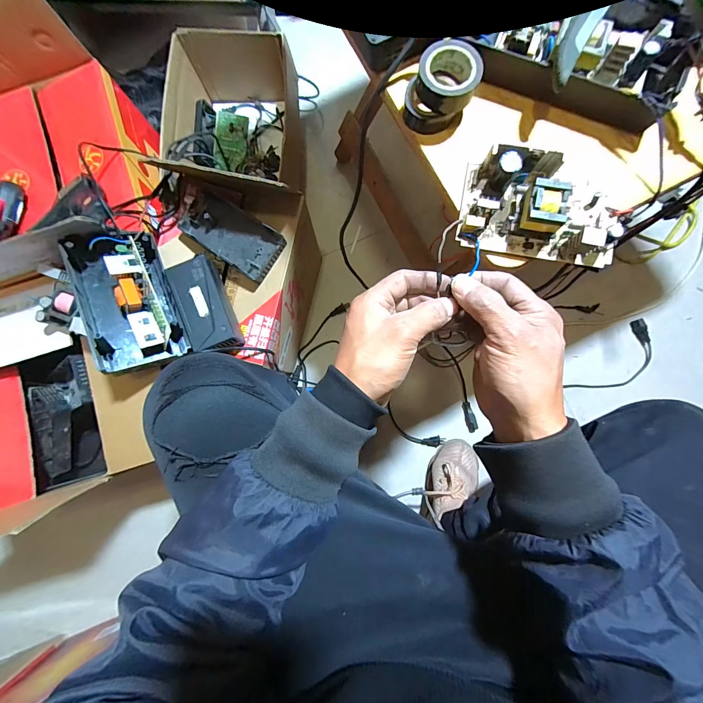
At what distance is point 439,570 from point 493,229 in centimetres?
33.2

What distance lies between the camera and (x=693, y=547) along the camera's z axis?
343 millimetres

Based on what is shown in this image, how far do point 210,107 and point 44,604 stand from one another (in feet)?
4.254

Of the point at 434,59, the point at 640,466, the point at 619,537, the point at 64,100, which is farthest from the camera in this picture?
the point at 64,100

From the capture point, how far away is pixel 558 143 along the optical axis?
0.279 metres

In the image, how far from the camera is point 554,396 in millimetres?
234

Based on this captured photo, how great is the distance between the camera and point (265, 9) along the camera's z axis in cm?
68.5

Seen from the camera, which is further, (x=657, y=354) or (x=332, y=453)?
(x=657, y=354)

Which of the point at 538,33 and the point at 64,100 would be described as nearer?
the point at 538,33

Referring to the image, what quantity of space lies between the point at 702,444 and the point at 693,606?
0.800 feet

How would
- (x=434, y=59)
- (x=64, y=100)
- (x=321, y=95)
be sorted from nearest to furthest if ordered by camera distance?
(x=434, y=59), (x=64, y=100), (x=321, y=95)

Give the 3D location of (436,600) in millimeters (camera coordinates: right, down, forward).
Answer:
(83, 243, 316)

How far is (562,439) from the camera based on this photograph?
0.745 ft

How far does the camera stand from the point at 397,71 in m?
0.284

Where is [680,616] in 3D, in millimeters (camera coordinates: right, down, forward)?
(210, 170, 207)

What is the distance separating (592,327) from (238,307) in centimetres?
81.5

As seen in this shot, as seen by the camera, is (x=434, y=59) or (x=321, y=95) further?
(x=321, y=95)

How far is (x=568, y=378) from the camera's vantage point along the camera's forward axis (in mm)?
792

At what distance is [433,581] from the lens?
0.323 m

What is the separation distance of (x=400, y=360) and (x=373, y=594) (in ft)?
0.807

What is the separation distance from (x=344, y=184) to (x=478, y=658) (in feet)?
3.079

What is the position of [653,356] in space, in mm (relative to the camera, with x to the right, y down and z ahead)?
(724, 13, 777)

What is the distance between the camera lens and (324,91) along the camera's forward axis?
2.917 feet
